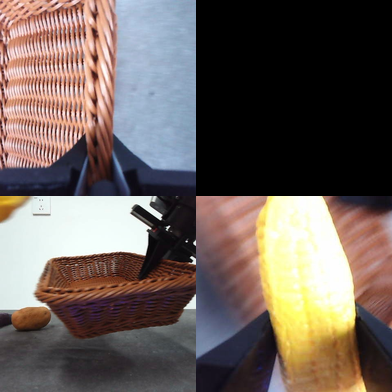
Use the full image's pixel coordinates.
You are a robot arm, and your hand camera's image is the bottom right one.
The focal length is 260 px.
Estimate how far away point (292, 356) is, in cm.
8.2
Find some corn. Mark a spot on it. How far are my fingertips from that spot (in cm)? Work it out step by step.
Where the fingertips would meet: pixel (315, 312), depth ≈ 13.3 cm
Corn: pixel (305, 287), depth ≈ 11.0 cm
Forward = object depth − fingertip depth = 11.0 − 13.3 = -2.3 cm
Right of the fingertips ≈ -0.4 cm
Down from the fingertips ≈ -1.5 cm
Straight-line distance = √(forward² + right² + down²) = √((-2.3)² + (-0.4)² + (-1.5)²) = 2.8 cm
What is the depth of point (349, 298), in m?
0.12
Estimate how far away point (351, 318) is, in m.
0.12
